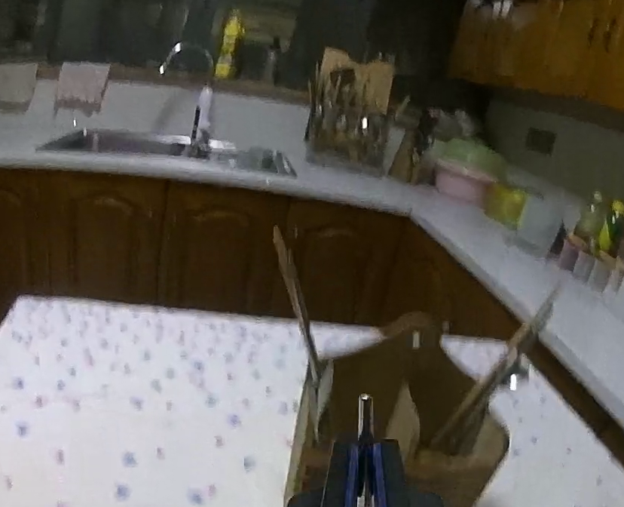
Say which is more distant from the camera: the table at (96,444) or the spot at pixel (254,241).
The spot at pixel (254,241)
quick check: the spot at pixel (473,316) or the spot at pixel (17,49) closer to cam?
The spot at pixel (473,316)
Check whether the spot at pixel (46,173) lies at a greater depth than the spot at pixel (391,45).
Nope
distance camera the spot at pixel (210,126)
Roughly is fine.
Approximately 1.7 m
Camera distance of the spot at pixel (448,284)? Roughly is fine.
Approximately 1.1 m
